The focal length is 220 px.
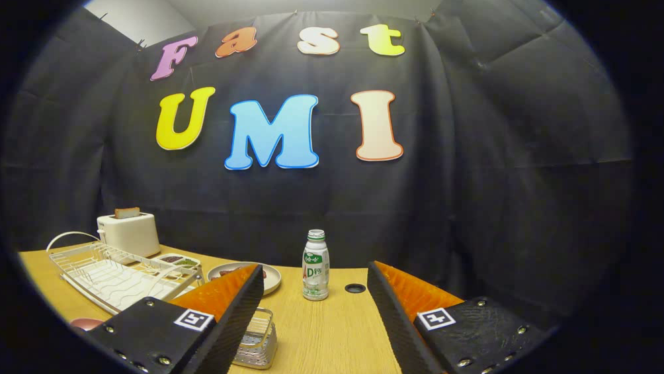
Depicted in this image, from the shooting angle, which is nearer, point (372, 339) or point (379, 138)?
point (372, 339)

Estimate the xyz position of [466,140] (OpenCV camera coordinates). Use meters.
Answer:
(0.446, -0.173, 0.600)

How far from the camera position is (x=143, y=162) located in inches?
25.82

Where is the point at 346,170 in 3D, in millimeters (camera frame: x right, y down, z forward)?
(47, -59, 678)

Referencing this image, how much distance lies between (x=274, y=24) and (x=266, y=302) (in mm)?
1217

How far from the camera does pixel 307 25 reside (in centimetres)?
71.7

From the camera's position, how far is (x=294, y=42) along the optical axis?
0.708 meters

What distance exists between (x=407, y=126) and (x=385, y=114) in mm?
91

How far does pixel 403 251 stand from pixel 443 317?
25.97 inches

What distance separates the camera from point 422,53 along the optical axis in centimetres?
69.8

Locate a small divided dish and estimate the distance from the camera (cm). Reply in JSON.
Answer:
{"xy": [179, 261], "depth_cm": 50.7}

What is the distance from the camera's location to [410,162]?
67.9 cm

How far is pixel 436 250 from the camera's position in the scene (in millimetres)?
671

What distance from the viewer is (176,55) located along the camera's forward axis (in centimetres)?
68.3

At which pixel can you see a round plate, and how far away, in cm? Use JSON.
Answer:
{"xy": [270, 279], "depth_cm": 50.0}

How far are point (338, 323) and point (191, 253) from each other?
586mm

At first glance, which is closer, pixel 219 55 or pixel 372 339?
pixel 372 339

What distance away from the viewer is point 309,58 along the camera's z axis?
2.310 feet

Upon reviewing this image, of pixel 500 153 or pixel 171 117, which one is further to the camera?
pixel 171 117
